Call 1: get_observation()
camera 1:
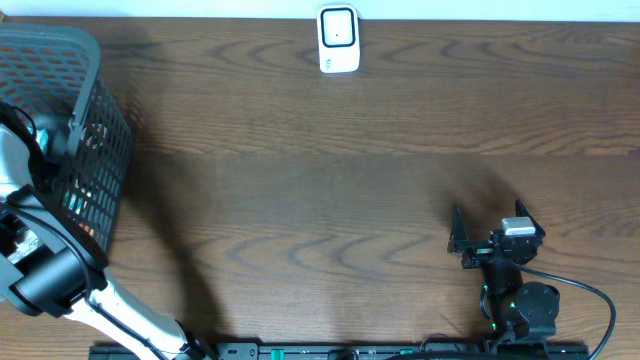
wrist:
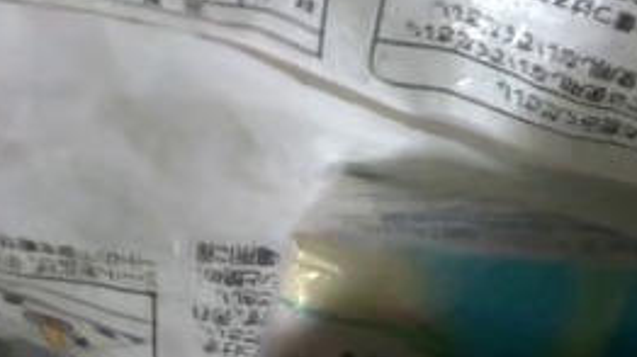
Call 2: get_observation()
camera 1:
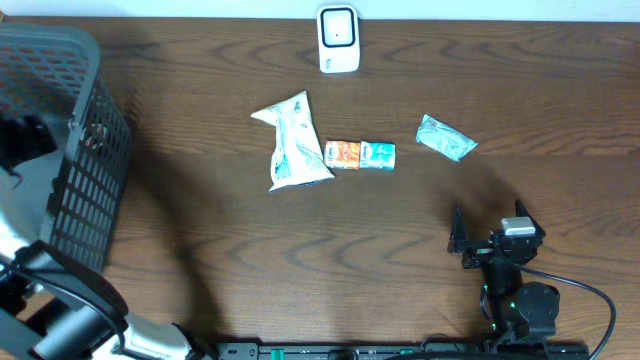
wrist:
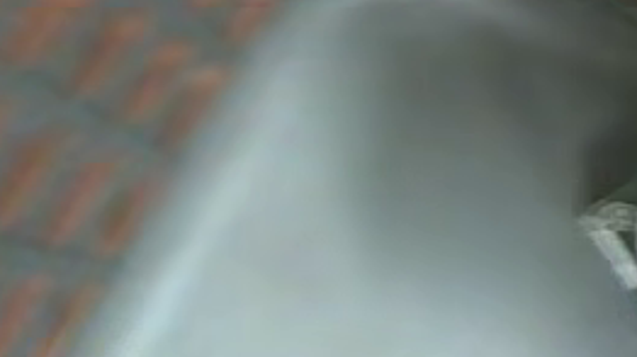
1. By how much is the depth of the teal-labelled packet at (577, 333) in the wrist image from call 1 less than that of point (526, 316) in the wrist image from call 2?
15.9 cm
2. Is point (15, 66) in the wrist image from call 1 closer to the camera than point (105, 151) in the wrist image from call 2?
yes
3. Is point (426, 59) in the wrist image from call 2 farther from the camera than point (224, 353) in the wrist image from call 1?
yes
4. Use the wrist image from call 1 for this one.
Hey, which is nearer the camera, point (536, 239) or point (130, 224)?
point (536, 239)
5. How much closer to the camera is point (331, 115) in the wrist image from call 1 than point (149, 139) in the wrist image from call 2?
15.4 cm
